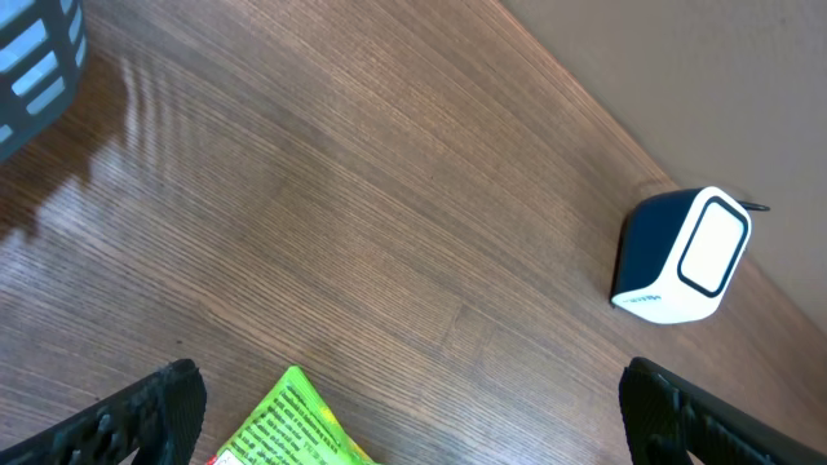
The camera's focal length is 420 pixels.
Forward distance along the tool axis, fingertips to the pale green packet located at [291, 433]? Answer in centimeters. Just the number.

8.8

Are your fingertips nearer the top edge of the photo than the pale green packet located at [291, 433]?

yes

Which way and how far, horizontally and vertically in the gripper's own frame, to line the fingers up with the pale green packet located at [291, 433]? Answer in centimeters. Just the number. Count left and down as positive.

(6.8, 12.8)

